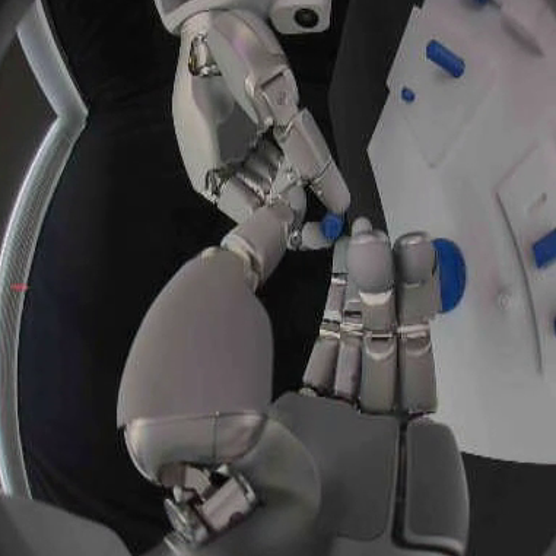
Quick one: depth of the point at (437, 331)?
Approximately 0.167 metres
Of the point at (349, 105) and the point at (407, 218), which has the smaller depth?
The point at (407, 218)
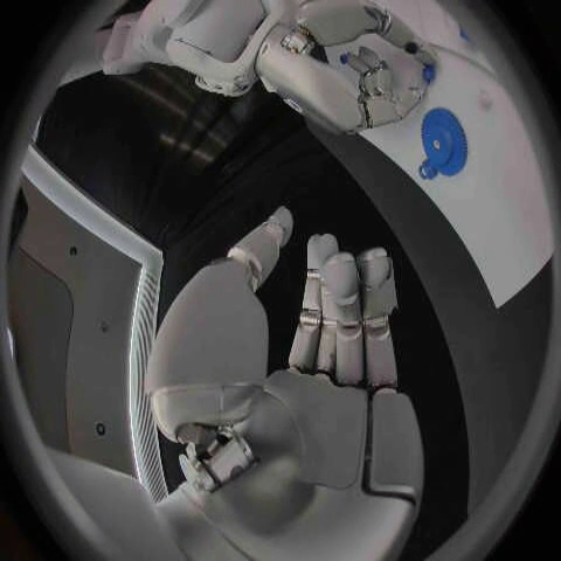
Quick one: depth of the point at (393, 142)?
Approximately 0.179 metres
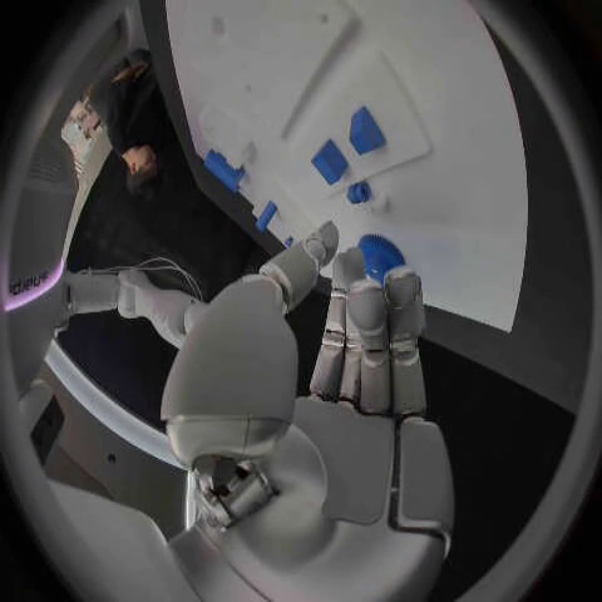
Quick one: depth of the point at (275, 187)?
Approximately 0.220 metres
